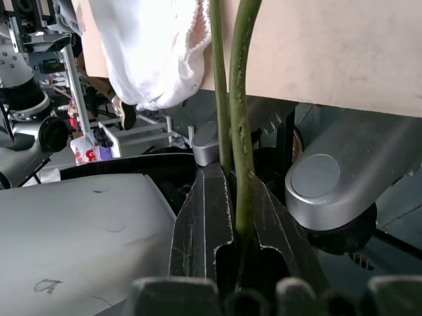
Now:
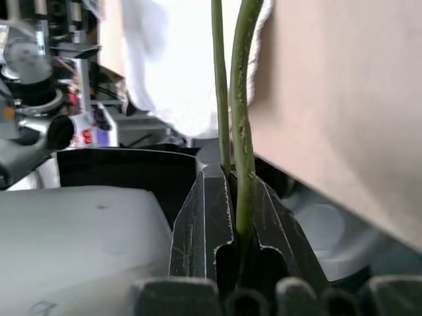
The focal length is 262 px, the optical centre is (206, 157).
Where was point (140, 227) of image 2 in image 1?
[139, 206]
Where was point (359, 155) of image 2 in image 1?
[321, 45]
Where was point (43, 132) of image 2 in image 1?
[36, 136]
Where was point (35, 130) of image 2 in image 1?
[27, 135]
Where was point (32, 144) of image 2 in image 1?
[27, 149]
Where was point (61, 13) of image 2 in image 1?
[30, 9]
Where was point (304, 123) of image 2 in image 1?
[267, 38]
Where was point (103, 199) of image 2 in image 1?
[99, 186]
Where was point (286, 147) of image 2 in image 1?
[256, 71]
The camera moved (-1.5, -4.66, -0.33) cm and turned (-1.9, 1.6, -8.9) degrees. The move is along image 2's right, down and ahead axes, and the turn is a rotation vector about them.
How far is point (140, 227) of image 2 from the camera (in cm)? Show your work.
In image 1: (139, 206)
Lens distortion: small
Corrected for the turn = (139, 206) rotated by (1.9, -1.6, 8.9) degrees = (125, 186)
Shift in y = 186 − 227 = -41 px
Pixels from centre = 186 − 157 = 29 px
Depth = (focal length × move down − pixels from centre × move ahead) / shift = (262 × (-4.66) − 29 × (-0.33)) / (-41) = (-1220.92 − (-9.57)) / (-41) = -1211.35 / (-41) = 29.5 cm
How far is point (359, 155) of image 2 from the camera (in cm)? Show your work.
In image 1: (321, 45)
Lens distortion: small
Corrected for the turn = (321, 45) rotated by (1.9, -1.6, 8.9) degrees = (330, 55)
Shift in y = 55 − 155 = -100 px
Pixels from centre = 55 − 157 = -102 px
Depth = (focal length × move down − pixels from centre × move ahead) / shift = (262 × (-4.66) − (-102) × (-0.33)) / (-100) = (-1220.92 − 33.66) / (-100) = -1254.58 / (-100) = 12.5 cm
